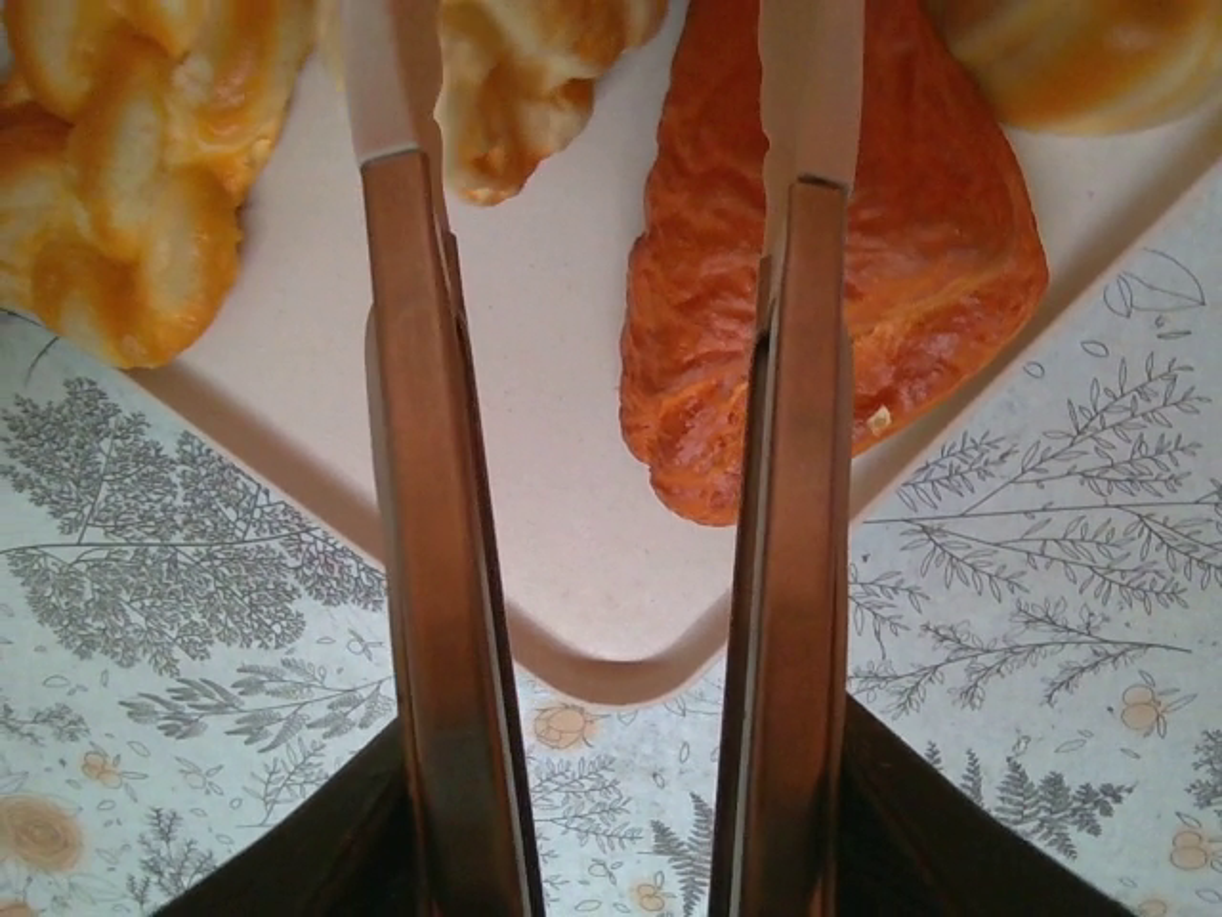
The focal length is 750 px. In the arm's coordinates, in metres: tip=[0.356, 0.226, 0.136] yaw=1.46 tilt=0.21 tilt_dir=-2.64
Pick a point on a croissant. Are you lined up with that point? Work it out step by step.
Croissant: pixel (936, 268)
Where the gripper would land: (671, 482)
Gap right in the picture ≈ 0.054 m
Gap up in the picture ≈ 0.051 m
Picture right, in the arm's axes = (cos(yaw), sin(yaw)) = (cos(1.46), sin(1.46)) = (0.111, 0.994)
Picture up, in the arm's axes = (-sin(yaw), cos(yaw)) = (-0.994, 0.111)
Move = gap right × picture right + gap up × picture up = 0.054 × (0.111, 0.994) + 0.051 × (-0.994, 0.111) = (-0.045, 0.059) m
Goal = tip + move = (0.356, 0.226) + (-0.045, 0.059) = (0.311, 0.285) m
Length of the move = √((-0.045)² + 0.059²) = 0.074 m
Lined up (within 0.02 m)? 0.074 ≥ 0.02, so no
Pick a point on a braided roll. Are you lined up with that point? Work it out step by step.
Braided roll: pixel (134, 182)
Where the gripper would land: (671, 482)
Gap right in the picture ≈ -0.130 m
Gap up in the picture ≈ 0.075 m
Picture right, in the arm's axes = (cos(yaw), sin(yaw)) = (cos(1.46), sin(1.46)) = (0.111, 0.994)
Picture up, in the arm's axes = (-sin(yaw), cos(yaw)) = (-0.994, 0.111)
Move = gap right × picture right + gap up × picture up = -0.130 × (0.111, 0.994) + 0.075 × (-0.994, 0.111) = (-0.089, -0.121) m
Goal = tip + move = (0.356, 0.226) + (-0.089, -0.121) = (0.267, 0.105) m
Length of the move = √((-0.089)² + (-0.121)²) = 0.150 m
Lined up (within 0.02 m)? 0.150 ≥ 0.02, so no
